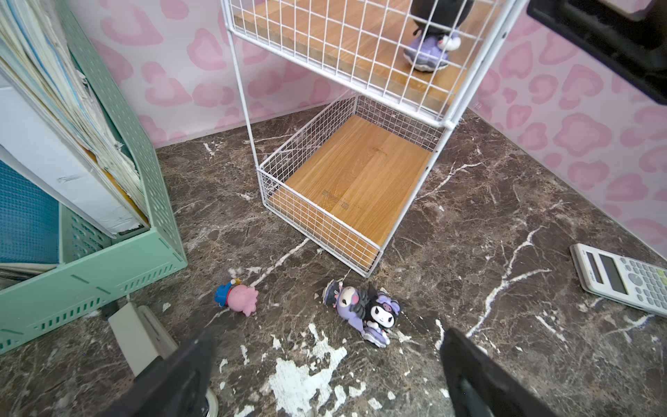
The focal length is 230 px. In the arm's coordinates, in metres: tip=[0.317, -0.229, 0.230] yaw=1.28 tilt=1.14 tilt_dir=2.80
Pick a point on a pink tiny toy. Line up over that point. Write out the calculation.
Pink tiny toy: at (235, 296)
Spot straight below the gripper: (302, 380)
Error right in the picture ≈ -0.088 m
Error up in the picture ≈ 0.077 m
Picture right, in the arm's axes = (cos(yaw), sin(yaw)) = (cos(1.28), sin(1.28)) = (0.287, 0.958)
Picture up, in the arm's axes = (-sin(yaw), cos(yaw)) = (-0.958, 0.287)
Move = error right · picture right + error up · picture up = -0.088 · (0.287, 0.958) + 0.077 · (-0.958, 0.287) = (-0.099, -0.062) m
New position = tip + move = (0.317, -0.229) + (-0.099, -0.062) = (0.218, -0.291) m
Distance to move = √((-0.099)² + (-0.062)²) = 0.117 m
Lined up before the move (within 0.02 m)? 0.117 ≥ 0.02, so no
